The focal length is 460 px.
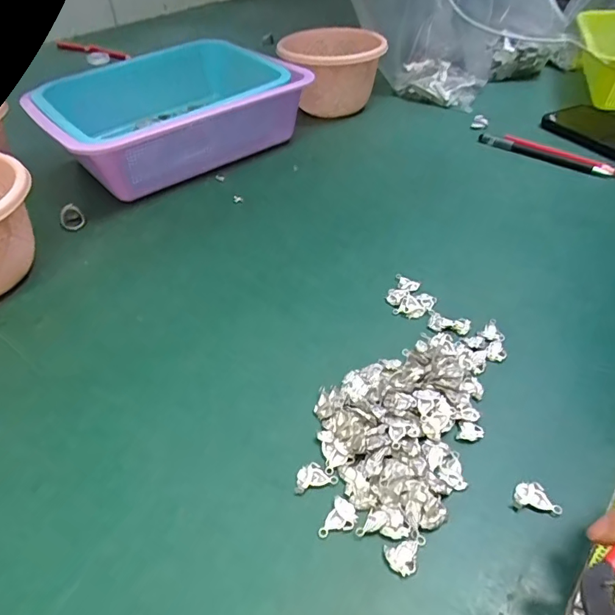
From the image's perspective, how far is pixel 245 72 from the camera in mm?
601

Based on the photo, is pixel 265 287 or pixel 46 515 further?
pixel 265 287

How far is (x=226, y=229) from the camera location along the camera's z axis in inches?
18.26

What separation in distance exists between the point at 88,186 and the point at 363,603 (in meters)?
0.51

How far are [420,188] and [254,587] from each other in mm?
423

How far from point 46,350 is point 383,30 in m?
0.64

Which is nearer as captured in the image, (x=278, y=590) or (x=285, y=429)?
(x=278, y=590)

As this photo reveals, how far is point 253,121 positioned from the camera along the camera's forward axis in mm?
583

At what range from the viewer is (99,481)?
27.3cm

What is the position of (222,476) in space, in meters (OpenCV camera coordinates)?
(-0.050, 0.100, 0.270)

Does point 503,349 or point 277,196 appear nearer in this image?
point 503,349

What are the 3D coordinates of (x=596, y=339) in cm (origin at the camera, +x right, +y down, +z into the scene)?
(21.3, 2.4, 33.8)

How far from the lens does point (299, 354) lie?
1.113 ft

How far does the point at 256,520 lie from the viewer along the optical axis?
0.25m

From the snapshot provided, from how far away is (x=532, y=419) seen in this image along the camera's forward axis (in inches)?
11.49

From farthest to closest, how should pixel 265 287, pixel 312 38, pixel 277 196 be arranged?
1. pixel 312 38
2. pixel 277 196
3. pixel 265 287

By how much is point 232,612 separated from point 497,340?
24.2 centimetres

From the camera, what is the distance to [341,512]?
249mm

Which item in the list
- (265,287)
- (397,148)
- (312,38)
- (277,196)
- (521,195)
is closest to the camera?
(265,287)

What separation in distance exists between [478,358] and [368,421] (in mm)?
100

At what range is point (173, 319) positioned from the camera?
0.37 metres

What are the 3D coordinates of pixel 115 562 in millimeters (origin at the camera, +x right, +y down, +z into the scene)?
(-101, 134, 240)

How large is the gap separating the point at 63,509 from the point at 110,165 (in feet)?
1.11
